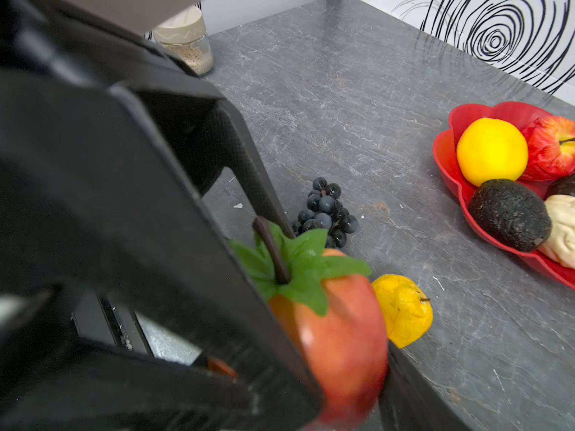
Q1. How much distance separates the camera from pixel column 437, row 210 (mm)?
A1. The camera is 289 mm from pixel column 437, row 210.

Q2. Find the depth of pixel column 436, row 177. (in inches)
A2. Close to 12.4 in.

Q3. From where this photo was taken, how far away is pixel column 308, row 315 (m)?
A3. Pixel column 308, row 315 sits about 0.063 m away.

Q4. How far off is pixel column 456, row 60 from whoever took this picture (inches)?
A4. The camera is 18.5 in from pixel column 456, row 60.

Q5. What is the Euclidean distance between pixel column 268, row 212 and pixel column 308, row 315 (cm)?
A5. I'd say 4.8 cm.

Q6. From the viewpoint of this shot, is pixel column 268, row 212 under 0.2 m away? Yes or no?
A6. Yes

